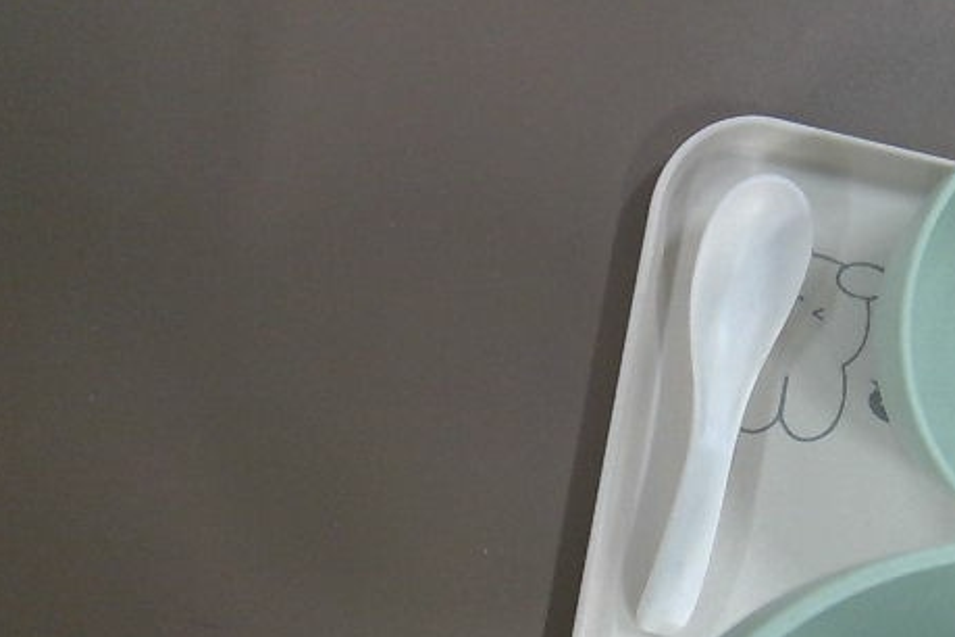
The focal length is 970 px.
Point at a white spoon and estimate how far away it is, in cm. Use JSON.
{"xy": [754, 257], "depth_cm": 30.5}
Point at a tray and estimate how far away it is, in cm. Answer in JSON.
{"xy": [827, 496], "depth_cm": 32.7}
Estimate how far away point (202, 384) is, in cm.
29.9
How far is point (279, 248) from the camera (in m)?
0.301
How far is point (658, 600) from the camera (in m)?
0.308
